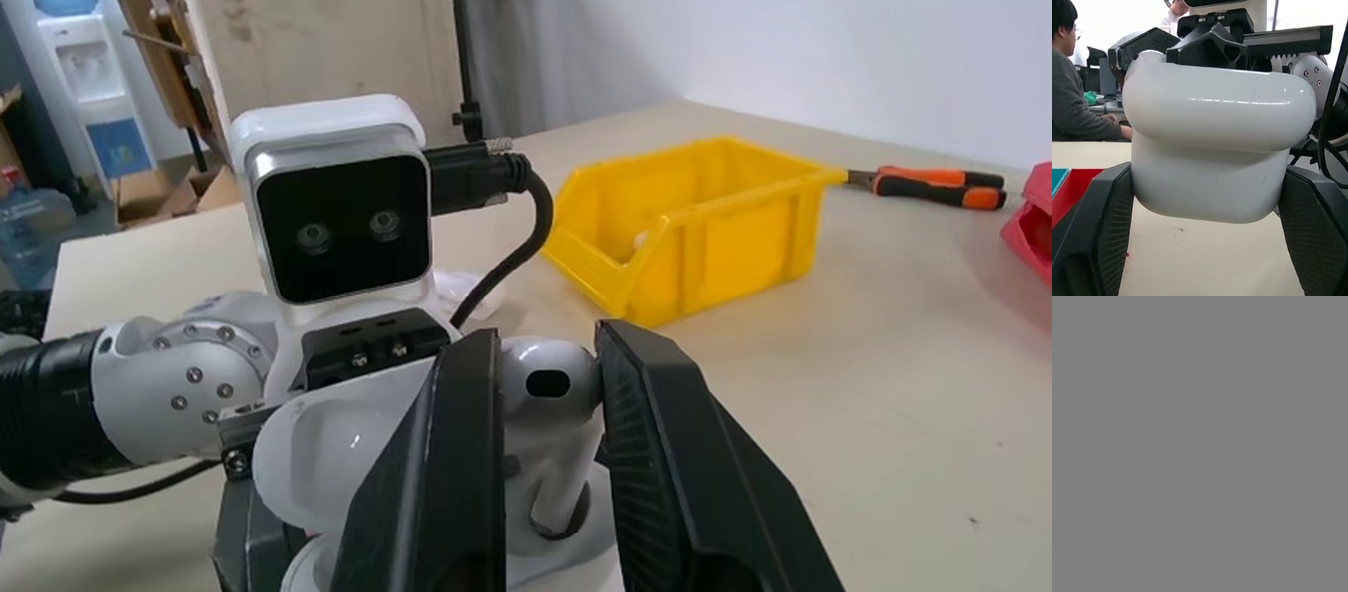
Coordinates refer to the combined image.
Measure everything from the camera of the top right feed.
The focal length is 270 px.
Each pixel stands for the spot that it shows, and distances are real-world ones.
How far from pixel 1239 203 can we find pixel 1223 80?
0.123 feet

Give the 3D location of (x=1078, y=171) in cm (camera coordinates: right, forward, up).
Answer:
(-17.1, 37.7, -3.3)

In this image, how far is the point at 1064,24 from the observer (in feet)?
3.754

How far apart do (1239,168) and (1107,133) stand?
996 millimetres

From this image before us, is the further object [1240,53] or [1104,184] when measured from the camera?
[1240,53]

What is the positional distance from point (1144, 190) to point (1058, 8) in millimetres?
1316

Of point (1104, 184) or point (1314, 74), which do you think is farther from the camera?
point (1314, 74)

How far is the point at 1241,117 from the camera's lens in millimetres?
72

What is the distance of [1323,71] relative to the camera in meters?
0.257

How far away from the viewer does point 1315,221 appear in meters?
0.071

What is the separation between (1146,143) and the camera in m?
0.084

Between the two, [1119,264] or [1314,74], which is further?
[1314,74]

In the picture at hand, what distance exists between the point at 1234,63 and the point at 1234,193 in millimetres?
64

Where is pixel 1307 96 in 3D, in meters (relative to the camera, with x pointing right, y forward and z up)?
(0.029, 0.076, 0.014)

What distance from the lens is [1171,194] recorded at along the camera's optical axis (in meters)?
0.087

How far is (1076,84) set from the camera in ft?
3.257

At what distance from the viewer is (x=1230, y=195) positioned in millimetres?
85
